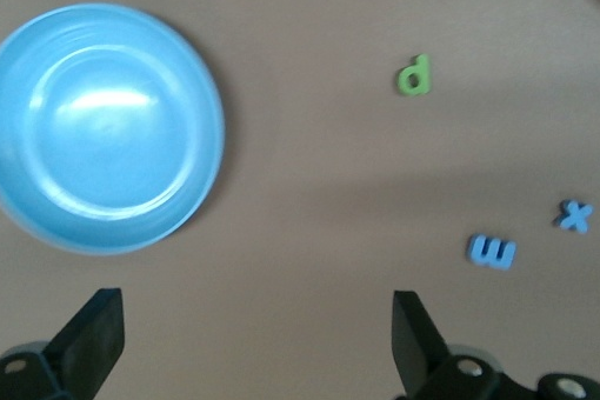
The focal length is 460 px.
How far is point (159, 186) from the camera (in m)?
0.385
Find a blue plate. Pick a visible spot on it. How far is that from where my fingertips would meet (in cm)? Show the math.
Where the fingertips would meet: pixel (257, 316), depth ≈ 16.4 cm
Blue plate: pixel (98, 126), depth ≈ 38.1 cm
Ahead = object depth − fingertip depth = 38.1 − 16.4 = 21.7 cm
Right of the fingertips ≈ -14.7 cm
Down from the fingertips ≈ -7.7 cm
Total distance = √(ahead² + right² + down²) = √(21.7² + (-14.7)² + (-7.7)²) = 27.3 cm
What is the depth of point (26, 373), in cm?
10.1
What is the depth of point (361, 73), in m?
0.381
